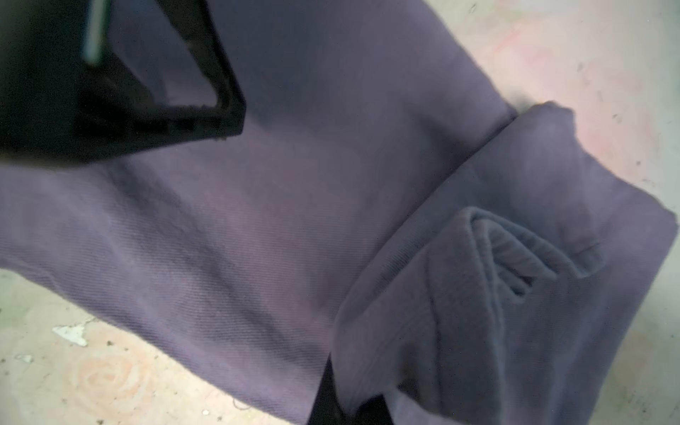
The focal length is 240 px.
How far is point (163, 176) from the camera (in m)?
0.12
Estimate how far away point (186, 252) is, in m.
0.12
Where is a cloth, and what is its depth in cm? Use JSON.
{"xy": [216, 244], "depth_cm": 12.2}
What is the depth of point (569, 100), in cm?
19.2
